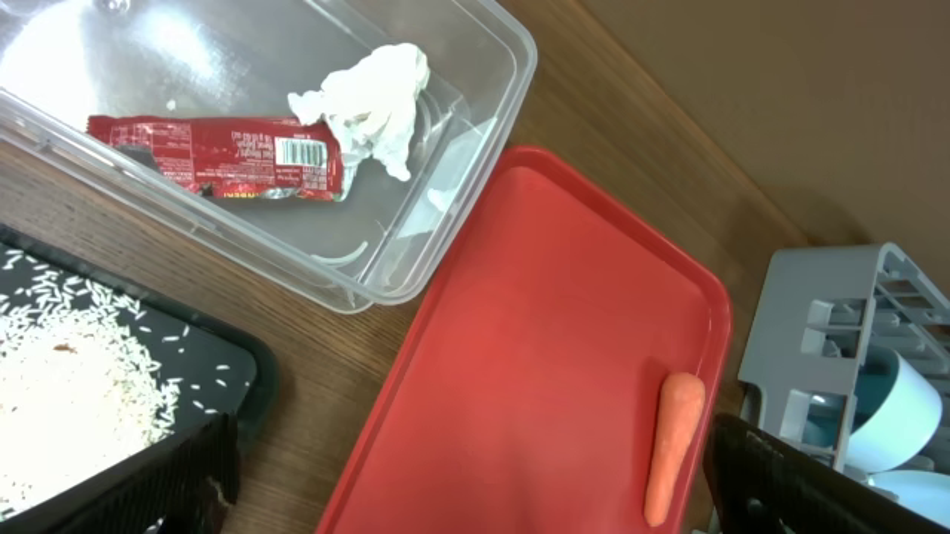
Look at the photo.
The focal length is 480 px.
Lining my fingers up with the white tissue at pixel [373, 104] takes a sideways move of 2.5 inches left.
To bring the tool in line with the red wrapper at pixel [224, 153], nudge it left.
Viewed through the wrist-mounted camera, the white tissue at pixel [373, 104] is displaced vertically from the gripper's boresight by 1.3 inches up.
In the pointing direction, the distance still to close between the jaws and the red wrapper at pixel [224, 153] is 8.0 inches.
